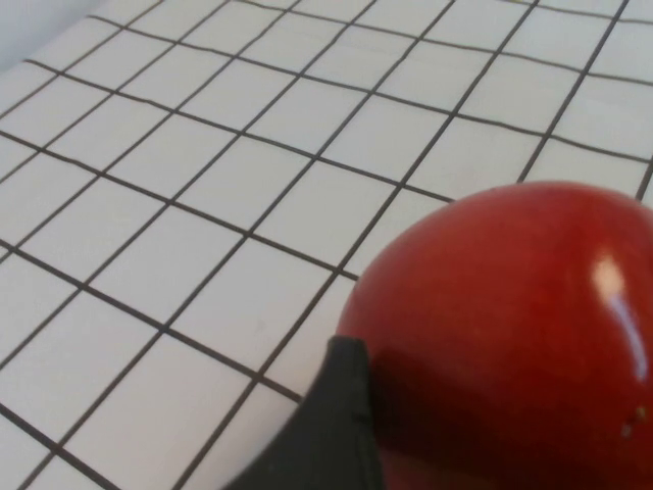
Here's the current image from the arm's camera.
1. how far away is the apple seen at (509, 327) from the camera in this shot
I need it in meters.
It's about 0.091 meters away.
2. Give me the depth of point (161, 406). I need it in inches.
I'd estimate 7.8 inches.
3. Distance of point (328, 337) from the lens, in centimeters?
The camera is 20.6 centimeters from point (328, 337).
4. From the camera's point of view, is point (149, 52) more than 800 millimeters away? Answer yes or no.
No.
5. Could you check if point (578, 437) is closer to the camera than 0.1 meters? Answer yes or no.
Yes.
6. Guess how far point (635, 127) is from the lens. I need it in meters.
Point (635, 127) sits about 0.248 meters away.
